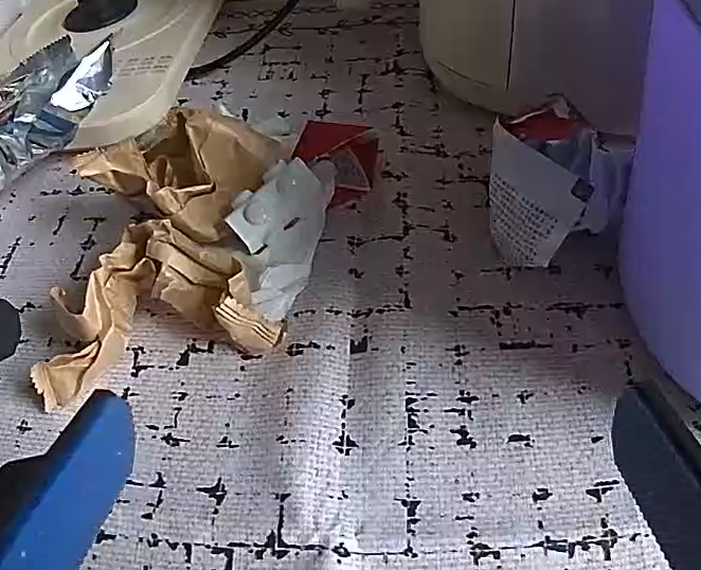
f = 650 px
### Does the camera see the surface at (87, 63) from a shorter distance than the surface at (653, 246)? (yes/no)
No

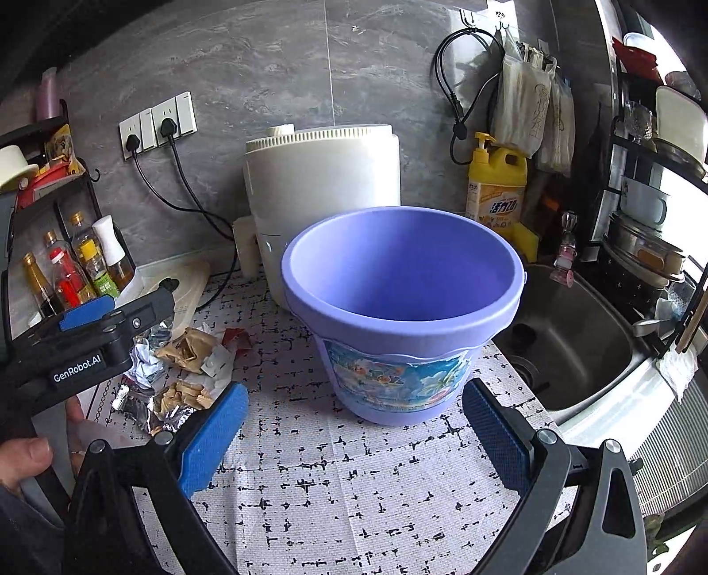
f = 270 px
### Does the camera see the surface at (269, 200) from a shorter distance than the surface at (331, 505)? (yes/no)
No

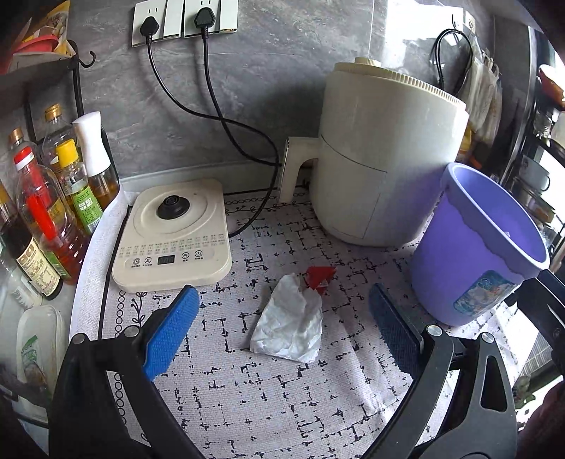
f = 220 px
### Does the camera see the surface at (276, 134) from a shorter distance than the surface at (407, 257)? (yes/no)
No

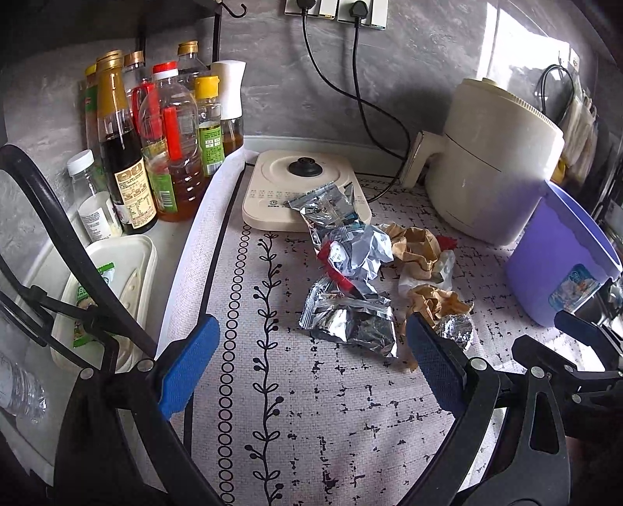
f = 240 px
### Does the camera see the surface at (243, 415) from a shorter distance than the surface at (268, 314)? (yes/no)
Yes

